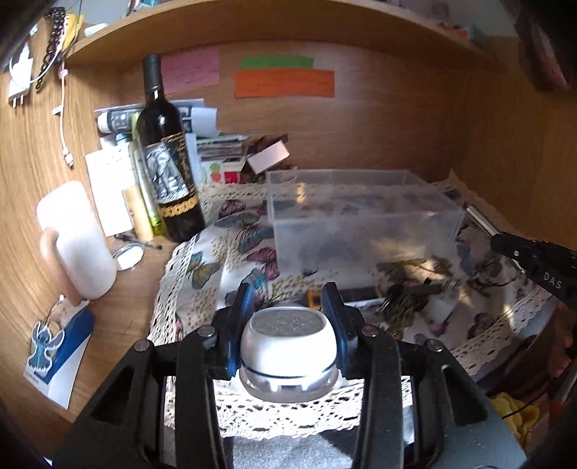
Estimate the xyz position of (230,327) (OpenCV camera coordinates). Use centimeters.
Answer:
(-2.4, 3.9, 8.3)

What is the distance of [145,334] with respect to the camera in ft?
0.60

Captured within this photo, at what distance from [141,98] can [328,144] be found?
43.1cm

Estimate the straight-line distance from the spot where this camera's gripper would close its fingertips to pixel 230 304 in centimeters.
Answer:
10.5

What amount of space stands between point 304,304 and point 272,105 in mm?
382

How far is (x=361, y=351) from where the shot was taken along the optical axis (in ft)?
0.23

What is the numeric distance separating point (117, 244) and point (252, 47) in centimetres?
45.7

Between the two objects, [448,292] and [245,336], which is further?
[448,292]

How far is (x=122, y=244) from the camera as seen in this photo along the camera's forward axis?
0.32 m

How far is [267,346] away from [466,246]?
0.36 meters

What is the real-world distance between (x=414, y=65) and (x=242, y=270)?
1.905 ft

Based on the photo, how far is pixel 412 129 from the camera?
1.473 ft

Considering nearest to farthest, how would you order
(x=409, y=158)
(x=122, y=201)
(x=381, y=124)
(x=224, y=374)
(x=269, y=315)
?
(x=224, y=374) < (x=269, y=315) < (x=122, y=201) < (x=381, y=124) < (x=409, y=158)

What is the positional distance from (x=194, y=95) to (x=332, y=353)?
48.0 centimetres

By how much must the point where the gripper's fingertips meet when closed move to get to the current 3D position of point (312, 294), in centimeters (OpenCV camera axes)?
(2.5, 2.9, 9.2)

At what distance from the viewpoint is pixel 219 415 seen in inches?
4.56

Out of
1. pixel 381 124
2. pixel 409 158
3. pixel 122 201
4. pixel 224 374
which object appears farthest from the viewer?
pixel 409 158

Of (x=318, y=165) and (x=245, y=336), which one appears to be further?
(x=318, y=165)

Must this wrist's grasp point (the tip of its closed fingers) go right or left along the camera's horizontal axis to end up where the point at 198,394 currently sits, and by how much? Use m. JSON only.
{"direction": "left", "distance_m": 0.026}

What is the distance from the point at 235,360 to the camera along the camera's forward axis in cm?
7.2

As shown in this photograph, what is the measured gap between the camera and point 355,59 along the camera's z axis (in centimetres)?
35.1

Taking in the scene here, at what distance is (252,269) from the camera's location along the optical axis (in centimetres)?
25.7

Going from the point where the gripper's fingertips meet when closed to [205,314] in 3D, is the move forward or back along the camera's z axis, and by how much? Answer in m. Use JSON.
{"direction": "forward", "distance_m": 0.064}

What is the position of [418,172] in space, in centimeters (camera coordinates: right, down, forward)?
(35.5, -16.6, 51.5)

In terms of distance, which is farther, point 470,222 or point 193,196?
point 470,222

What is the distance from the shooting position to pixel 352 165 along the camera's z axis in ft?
1.61

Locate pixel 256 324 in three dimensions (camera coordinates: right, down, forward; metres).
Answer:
(-0.013, 0.037, 0.084)
